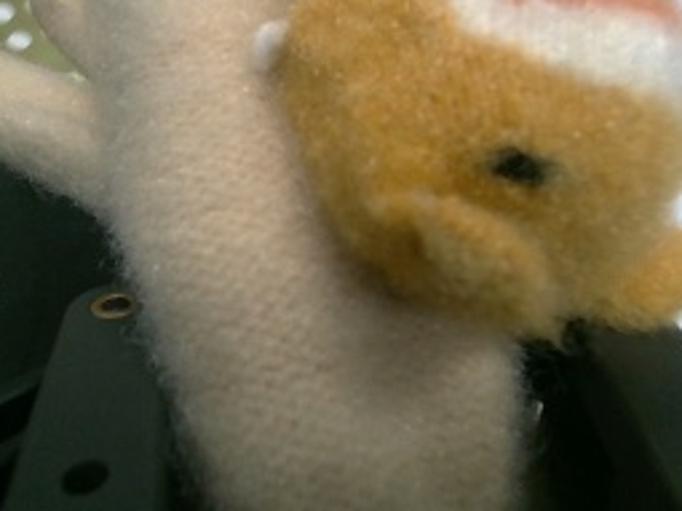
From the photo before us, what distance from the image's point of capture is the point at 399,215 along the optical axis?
62mm

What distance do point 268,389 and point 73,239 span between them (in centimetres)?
13.7

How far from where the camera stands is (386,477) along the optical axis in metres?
0.069

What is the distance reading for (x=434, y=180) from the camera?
6.3 centimetres

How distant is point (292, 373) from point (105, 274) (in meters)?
0.130

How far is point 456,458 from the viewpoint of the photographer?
7.1cm

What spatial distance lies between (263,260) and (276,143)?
1.5 centimetres

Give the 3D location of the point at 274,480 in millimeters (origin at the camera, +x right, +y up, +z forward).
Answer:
(-8, -25, 66)

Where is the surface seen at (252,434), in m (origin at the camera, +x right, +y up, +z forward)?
(-0.010, -0.020, 0.067)

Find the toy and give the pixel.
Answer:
(426, 137)

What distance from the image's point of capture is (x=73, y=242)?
7.03 inches

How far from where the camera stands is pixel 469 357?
0.069 metres

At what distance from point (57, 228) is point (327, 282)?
0.144m

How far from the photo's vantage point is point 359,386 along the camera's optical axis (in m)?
0.067

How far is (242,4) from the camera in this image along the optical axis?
7.8 cm
